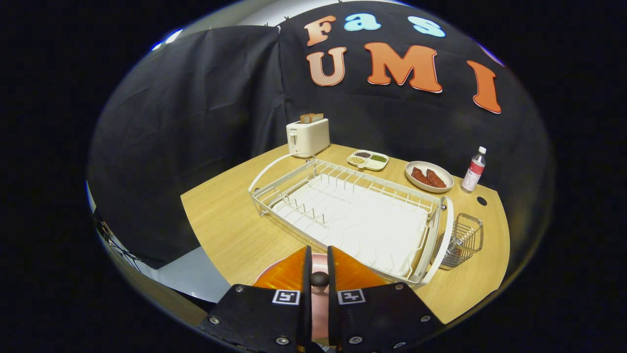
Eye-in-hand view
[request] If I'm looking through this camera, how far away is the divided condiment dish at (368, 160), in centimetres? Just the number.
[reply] 60.0
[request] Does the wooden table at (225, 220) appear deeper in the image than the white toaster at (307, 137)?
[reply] No.
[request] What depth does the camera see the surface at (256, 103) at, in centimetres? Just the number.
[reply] 85.6
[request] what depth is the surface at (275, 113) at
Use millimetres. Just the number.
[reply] 947
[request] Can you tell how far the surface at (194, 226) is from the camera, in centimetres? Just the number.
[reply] 34.3
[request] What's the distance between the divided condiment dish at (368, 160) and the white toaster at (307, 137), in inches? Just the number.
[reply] 10.1
